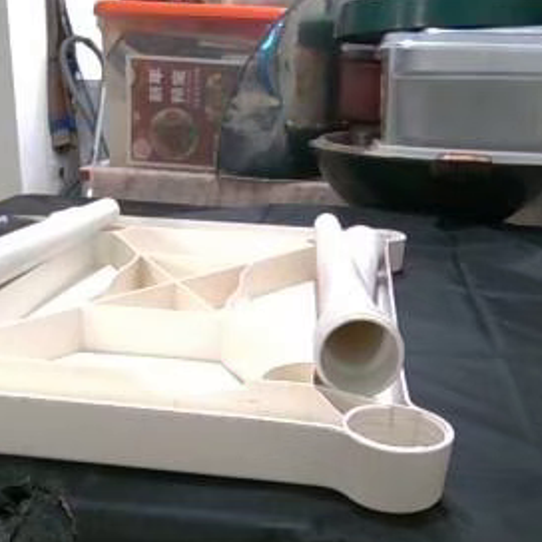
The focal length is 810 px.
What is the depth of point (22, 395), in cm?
40.2
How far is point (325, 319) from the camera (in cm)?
43.9
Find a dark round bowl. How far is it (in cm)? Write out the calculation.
Pixel: (441, 172)
Endpoints: (319, 164), (534, 195)
Apparent size = √((534 - 319)² + (195 - 164)²) = 217 px
Actual size ≈ 31.1 cm
Depth = focal length · actual size / apparent size = 810 · 31.1 / 217 = 116.1 cm
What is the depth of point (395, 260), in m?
0.827
